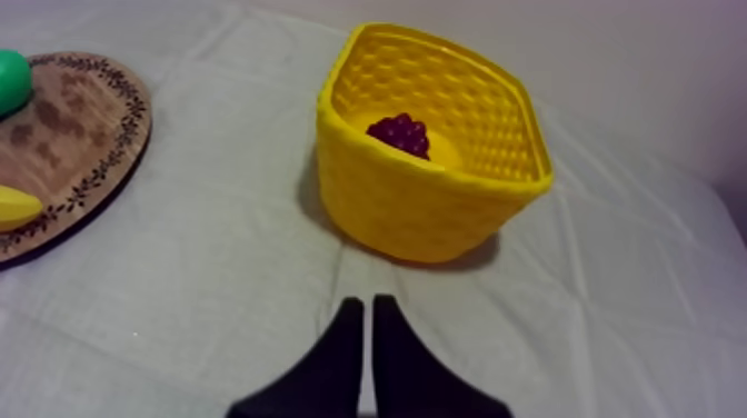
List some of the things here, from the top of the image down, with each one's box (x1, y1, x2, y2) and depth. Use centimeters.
yellow plastic basket: [317, 23, 554, 262]; 42.0 cm
round wooden board: [0, 52, 151, 268]; 32.7 cm
purple toy grapes: [367, 113, 429, 160]; 37.4 cm

